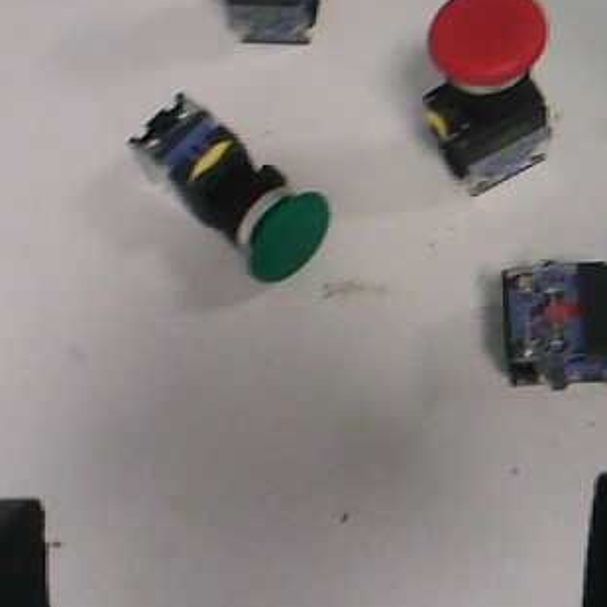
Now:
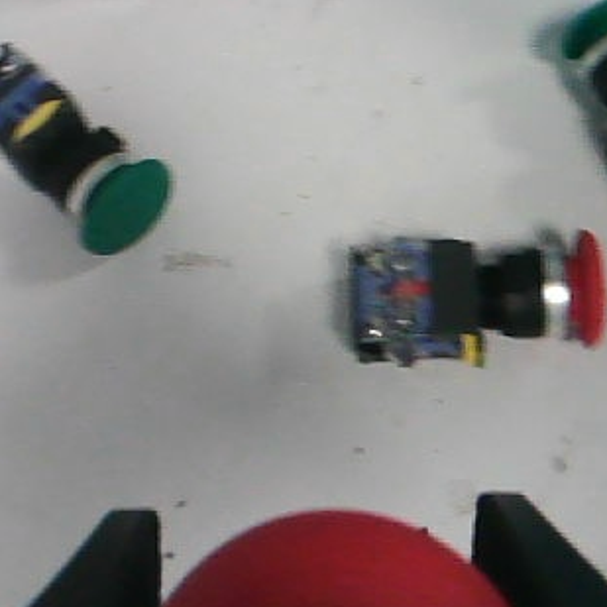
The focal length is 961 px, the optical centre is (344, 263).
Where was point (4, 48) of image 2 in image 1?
[180, 97]
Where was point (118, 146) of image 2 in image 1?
[280, 181]
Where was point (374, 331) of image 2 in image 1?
[528, 351]
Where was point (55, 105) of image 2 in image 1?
[225, 145]
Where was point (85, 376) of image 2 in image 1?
[252, 396]
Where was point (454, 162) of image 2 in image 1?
[597, 192]
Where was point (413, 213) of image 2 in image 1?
[558, 241]
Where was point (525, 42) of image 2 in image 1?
out of view
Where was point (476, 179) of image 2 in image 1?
out of view
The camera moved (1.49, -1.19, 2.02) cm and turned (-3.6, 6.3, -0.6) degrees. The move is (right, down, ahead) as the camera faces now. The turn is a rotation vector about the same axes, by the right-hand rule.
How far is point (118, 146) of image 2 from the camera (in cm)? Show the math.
Same point in image 1: (280, 181)
Lens distortion: small
Corrected for the turn = (280, 181) rotated by (3.6, -6.3, 0.6) degrees = (173, 117)
Disparity in x = 173 - 118 = 55 px
Pixels from centre = 173 - 344 = -171 px
Depth = (focal length * move right - pixels from centre * move ahead) / disparity = (961 * 1.49 - (-171) * 2.02) / 55 = (1431.89 - (-345.42)) / 55 = 1777.31 / 55 = 32.3 cm
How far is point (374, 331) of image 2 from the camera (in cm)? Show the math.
Same point in image 1: (528, 351)
Lens distortion: small
Corrected for the turn = (528, 351) rotated by (3.6, -6.3, 0.6) degrees = (419, 291)
Disparity in x = 419 - 374 = 45 px
Pixels from centre = 419 - 344 = 75 px
Depth = (focal length * move right - pixels from centre * move ahead) / disparity = (961 * 1.49 - 75 * 2.02) / 45 = (1431.89 - 151.5) / 45 = 1280.39 / 45 = 28.5 cm
